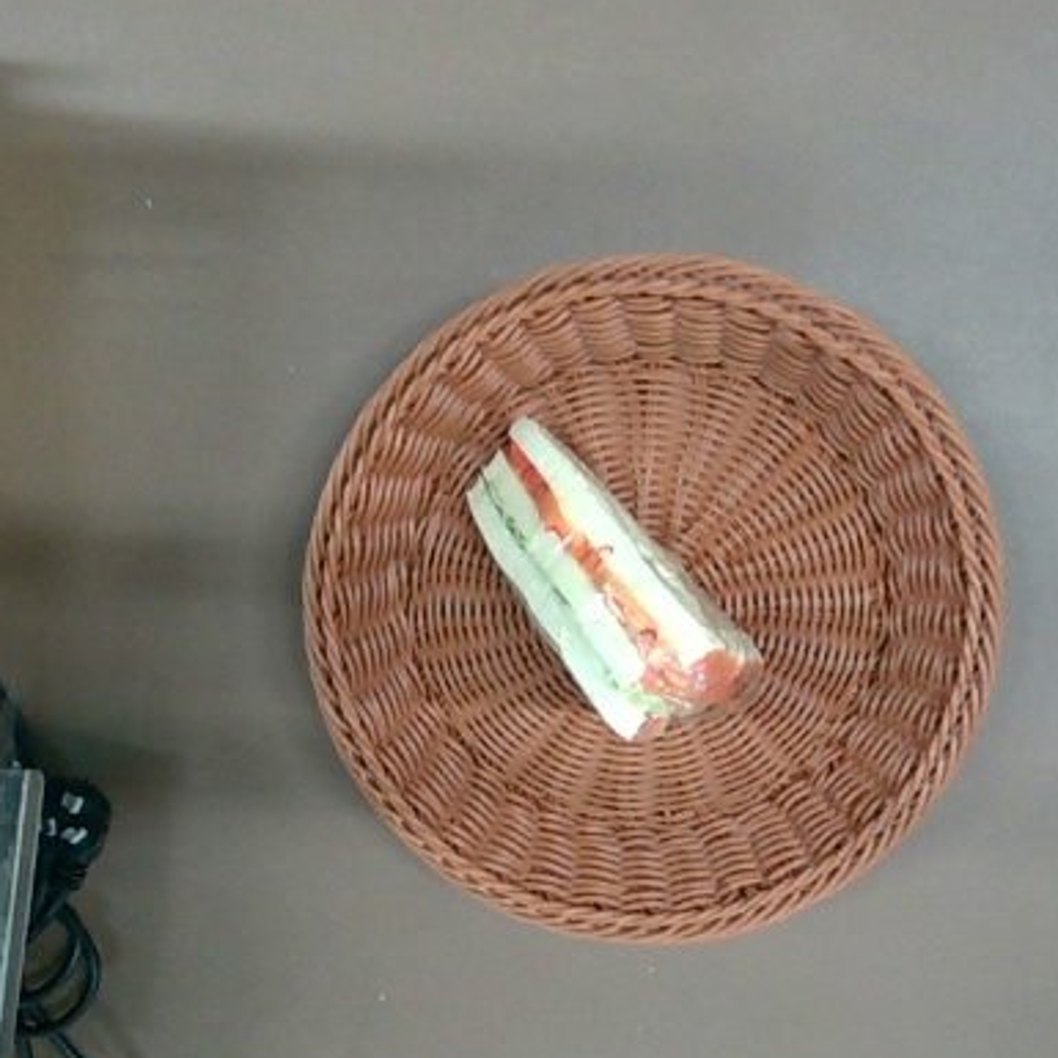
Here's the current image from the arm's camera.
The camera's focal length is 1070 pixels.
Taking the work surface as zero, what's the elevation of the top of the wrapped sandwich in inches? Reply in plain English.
Its top is 4.8 inches up.
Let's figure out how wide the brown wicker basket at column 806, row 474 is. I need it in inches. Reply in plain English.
I'd say 11.5 inches.
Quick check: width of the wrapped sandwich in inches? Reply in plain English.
Roughly 2.2 inches.
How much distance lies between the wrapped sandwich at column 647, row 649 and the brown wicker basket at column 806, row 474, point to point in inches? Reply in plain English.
That's roughly 5.5 inches.
